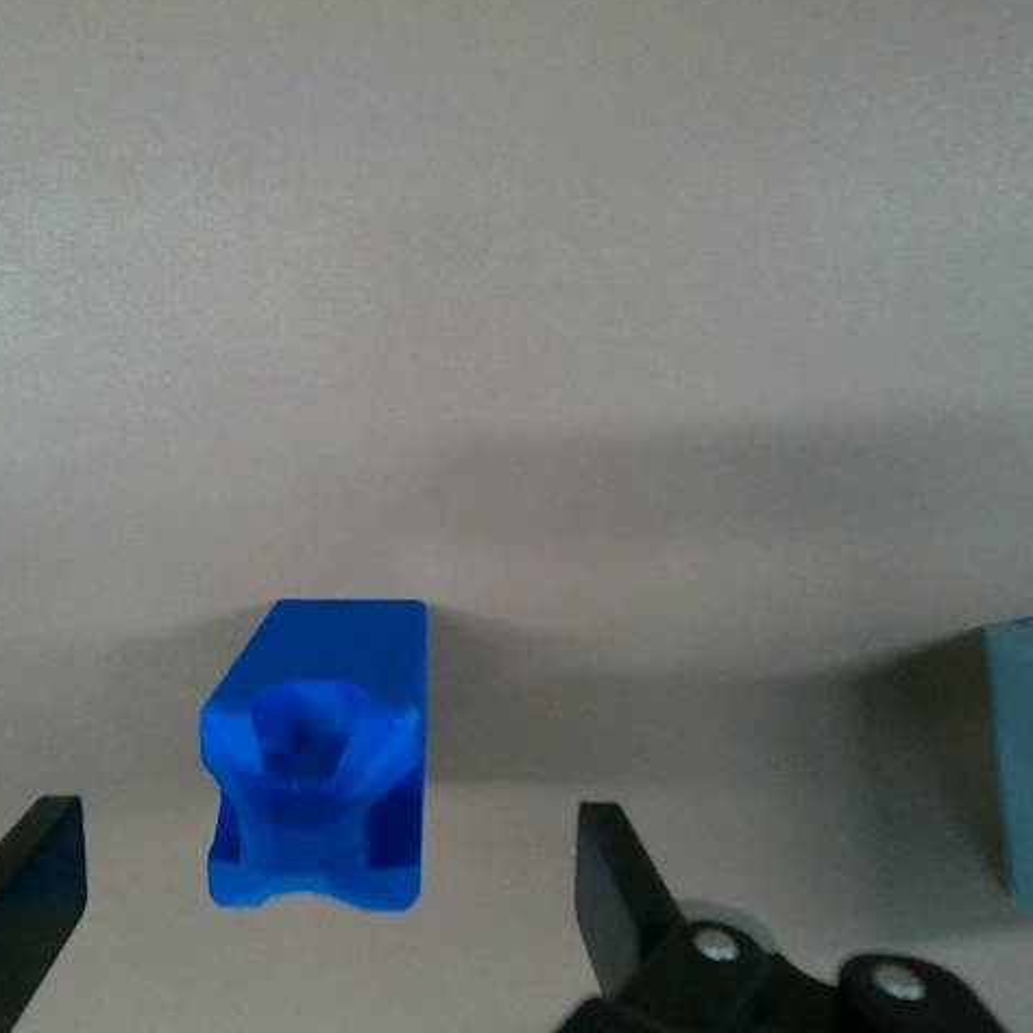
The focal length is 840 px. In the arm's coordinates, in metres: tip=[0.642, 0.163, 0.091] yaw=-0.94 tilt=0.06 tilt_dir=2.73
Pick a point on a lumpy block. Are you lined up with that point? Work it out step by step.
Lumpy block: at (319, 763)
Going straight down, the gripper lands at: (351, 772)
Error right in the picture: about -0.006 m
Error up in the picture: about 0.000 m
Picture right, in the arm's axes = (cos(yaw), sin(yaw)) = (cos(-0.94), sin(-0.94)) = (0.590, -0.808)
Picture up, in the arm's axes = (-sin(yaw), cos(yaw)) = (0.808, 0.590)
Move = error right * picture right + error up * picture up = -0.006 * (0.590, -0.808) + 0.000 * (0.808, 0.590) = (-0.004, 0.005) m
New position = tip + move = (0.642, 0.163) + (-0.004, 0.005) = (0.638, 0.168) m
Distance to move = sqrt((-0.004)^2 + 0.005^2) = 0.006 m
Lined up (within 0.02 m)? 0.006 < 0.02, so yes
